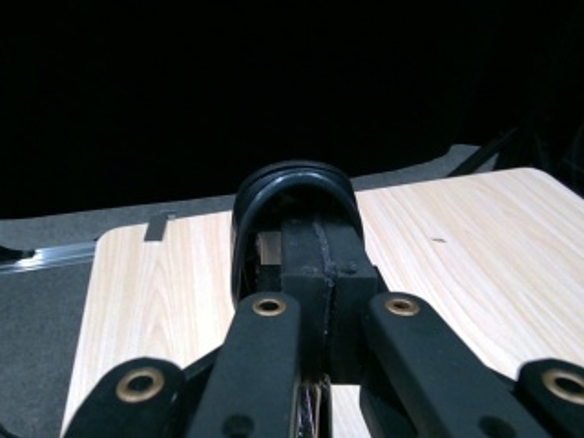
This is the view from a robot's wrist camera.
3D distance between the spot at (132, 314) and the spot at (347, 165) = 1.113 m
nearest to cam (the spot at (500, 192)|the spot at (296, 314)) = the spot at (296, 314)
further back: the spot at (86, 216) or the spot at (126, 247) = the spot at (86, 216)
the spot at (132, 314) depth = 0.366 m
